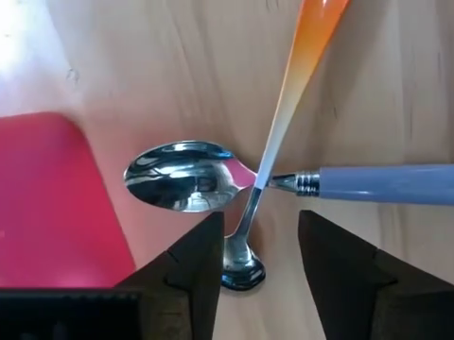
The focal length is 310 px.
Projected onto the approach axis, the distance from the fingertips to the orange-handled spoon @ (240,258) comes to 0.017 m.
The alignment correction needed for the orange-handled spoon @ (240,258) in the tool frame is 0.009 m left and 0.026 m down.
